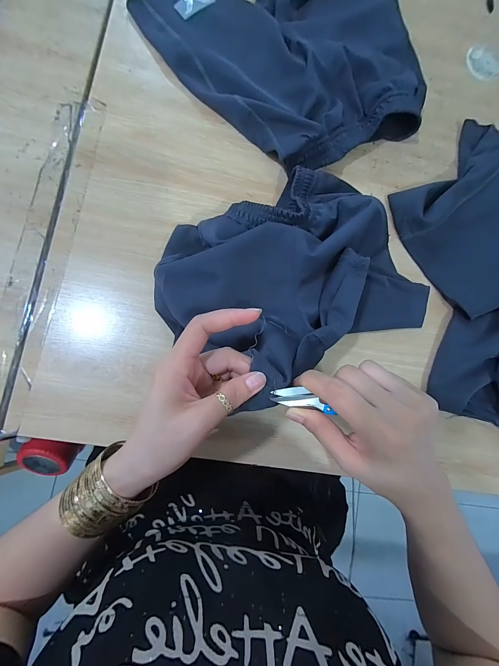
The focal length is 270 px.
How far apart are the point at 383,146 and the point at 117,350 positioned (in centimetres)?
49.6

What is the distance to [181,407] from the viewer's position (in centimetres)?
18.7

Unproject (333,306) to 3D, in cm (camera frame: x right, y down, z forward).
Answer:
(9.8, -3.1, 32.1)

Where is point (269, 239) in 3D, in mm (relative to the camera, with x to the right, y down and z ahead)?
(22, -101, 298)

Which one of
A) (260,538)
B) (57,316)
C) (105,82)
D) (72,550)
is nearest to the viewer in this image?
(72,550)

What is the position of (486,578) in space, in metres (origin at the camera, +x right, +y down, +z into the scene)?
(0.208, 0.215, 0.241)

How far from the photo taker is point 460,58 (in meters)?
0.460

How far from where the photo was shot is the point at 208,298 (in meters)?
0.296

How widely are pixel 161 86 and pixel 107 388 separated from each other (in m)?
0.427

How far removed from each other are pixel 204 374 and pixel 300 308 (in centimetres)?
14.7

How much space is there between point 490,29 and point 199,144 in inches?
21.82

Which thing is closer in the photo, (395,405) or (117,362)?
(395,405)

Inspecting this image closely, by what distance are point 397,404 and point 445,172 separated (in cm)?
44.6

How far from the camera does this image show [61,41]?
14.85 inches

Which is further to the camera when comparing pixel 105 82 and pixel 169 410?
pixel 105 82

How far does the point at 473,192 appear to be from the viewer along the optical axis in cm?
39.4

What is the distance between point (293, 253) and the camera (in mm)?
303

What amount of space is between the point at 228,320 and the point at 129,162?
322 millimetres

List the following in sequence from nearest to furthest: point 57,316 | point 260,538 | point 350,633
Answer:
1. point 350,633
2. point 260,538
3. point 57,316

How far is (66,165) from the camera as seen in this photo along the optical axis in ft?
1.202

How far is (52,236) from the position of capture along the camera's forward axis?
1.168 feet

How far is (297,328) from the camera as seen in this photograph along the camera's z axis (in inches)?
11.91

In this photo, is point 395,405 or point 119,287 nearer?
point 395,405
